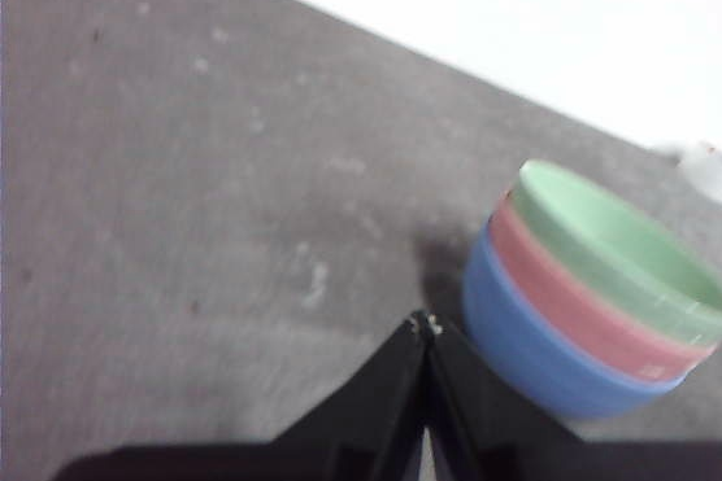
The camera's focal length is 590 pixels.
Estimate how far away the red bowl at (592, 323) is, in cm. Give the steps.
True size: about 12.2 cm
Edges: (491, 234), (683, 374)
Size in pixels = sqrt((683 - 491)^2 + (374 - 234)^2) = 238 px
Depth = focal length * true size / size in pixels = 590 * 12.2 / 238 = 30.2 cm
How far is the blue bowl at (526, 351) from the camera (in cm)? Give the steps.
True size: about 11.5 cm
Edges: (463, 278), (631, 408)
Size in pixels = sqrt((631 - 463)^2 + (408 - 278)^2) = 212 px
Depth = focal length * true size / size in pixels = 590 * 11.5 / 212 = 32.0 cm
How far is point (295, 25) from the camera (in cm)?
68.9
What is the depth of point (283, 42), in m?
0.63
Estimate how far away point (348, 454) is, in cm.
6.2
